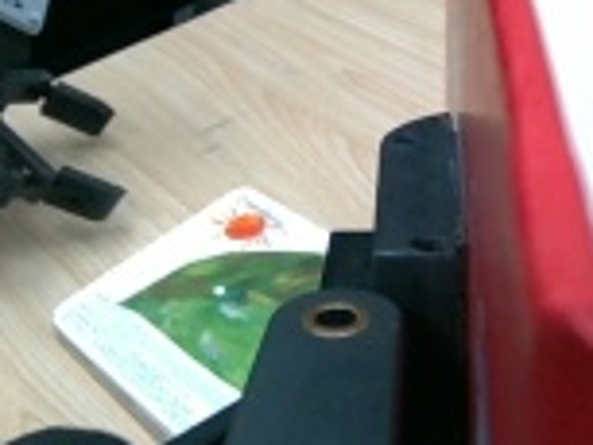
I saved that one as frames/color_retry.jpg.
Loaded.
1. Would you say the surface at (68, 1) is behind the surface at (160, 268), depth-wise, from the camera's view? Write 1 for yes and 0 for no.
1
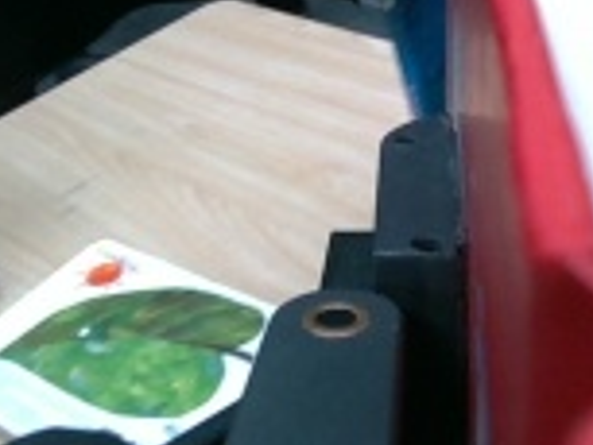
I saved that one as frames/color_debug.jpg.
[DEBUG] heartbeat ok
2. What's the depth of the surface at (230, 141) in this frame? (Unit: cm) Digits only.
66
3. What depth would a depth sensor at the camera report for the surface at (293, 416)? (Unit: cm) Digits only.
7
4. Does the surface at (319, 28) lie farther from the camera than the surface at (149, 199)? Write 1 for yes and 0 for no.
1
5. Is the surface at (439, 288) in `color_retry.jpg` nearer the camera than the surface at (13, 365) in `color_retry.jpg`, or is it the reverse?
surface at (439, 288) in `color_retry.jpg`
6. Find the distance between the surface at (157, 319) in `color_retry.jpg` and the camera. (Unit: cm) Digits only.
43
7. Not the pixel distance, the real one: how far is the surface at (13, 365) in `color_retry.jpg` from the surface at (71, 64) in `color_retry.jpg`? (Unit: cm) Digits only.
137
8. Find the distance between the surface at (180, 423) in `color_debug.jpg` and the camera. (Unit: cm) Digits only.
44
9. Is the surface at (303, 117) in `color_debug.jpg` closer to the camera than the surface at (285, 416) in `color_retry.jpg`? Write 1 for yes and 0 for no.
0
